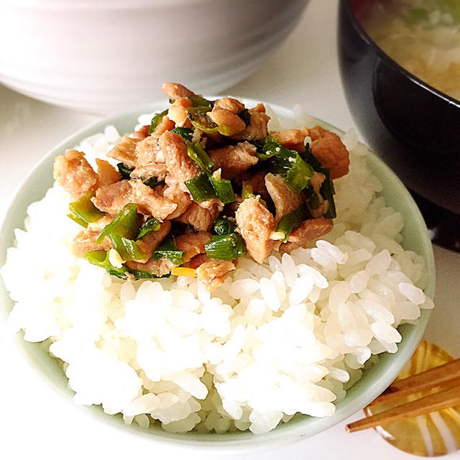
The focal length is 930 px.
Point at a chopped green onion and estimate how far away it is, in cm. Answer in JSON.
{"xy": [328, 194], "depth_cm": 24.6}
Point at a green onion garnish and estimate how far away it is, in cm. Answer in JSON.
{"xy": [284, 163], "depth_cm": 23.8}
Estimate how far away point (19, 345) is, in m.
0.233
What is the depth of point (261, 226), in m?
0.224
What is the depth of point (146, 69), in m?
0.289
